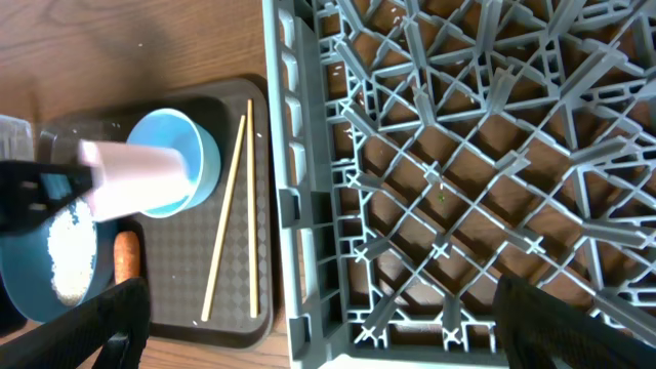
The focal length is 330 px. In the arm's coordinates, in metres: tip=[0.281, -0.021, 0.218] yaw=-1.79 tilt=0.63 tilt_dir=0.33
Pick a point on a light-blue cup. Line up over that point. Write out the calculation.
Light-blue cup: pixel (165, 129)
Where the gripper would land: (414, 242)
Gap right in the picture ≈ -0.273 m
Gap up in the picture ≈ 0.124 m
Picture right, in the arm's axes = (cos(yaw), sin(yaw)) = (cos(-1.79), sin(-1.79)) = (-0.217, -0.976)
Picture up, in the arm's axes = (-sin(yaw), cos(yaw)) = (0.976, -0.217)
Move = gap right × picture right + gap up × picture up = -0.273 × (-0.217, -0.976) + 0.124 × (0.976, -0.217) = (0.180, 0.240) m
Goal = tip + move = (0.281, -0.021) + (0.180, 0.240) = (0.461, 0.219) m
Distance to move = √(0.180² + 0.240²) = 0.300 m
Lined up before the move (within 0.02 m)? 0.300 ≥ 0.02, so no
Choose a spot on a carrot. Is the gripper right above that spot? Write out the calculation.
Carrot: pixel (126, 242)
Where the gripper would land: (414, 242)
Gap right in the picture ≈ -0.342 m
Gap up in the picture ≈ -0.010 m
Picture right, in the arm's axes = (cos(yaw), sin(yaw)) = (cos(-1.79), sin(-1.79)) = (-0.217, -0.976)
Picture up, in the arm's axes = (-sin(yaw), cos(yaw)) = (0.976, -0.217)
Move = gap right × picture right + gap up × picture up = -0.342 × (-0.217, -0.976) + (-0.010) × (0.976, -0.217) = (0.064, 0.336) m
Goal = tip + move = (0.281, -0.021) + (0.064, 0.336) = (0.345, 0.315) m
Distance to move = √(0.064² + 0.336²) = 0.342 m
Lined up (within 0.02 m)? 0.342 ≥ 0.02, so no
